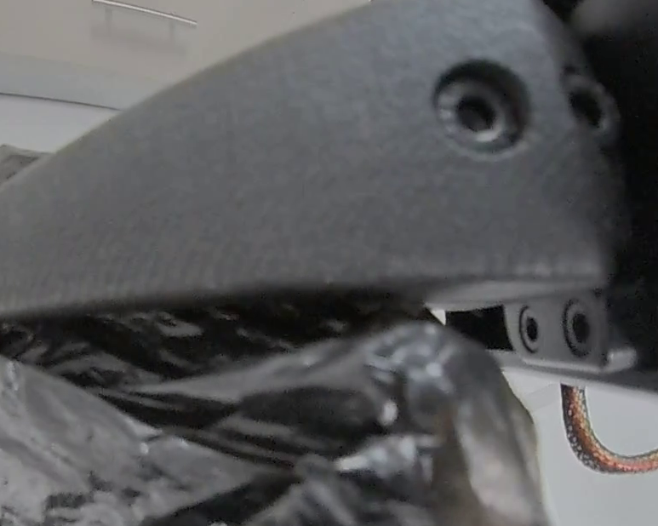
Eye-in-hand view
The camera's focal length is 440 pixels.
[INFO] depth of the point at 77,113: 0.685m
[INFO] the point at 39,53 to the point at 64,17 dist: 0.065m
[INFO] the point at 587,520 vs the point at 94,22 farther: The point at 587,520
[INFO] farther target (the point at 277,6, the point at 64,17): The point at 277,6
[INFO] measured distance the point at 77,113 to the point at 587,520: 1.468m
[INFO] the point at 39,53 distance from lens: 0.542m
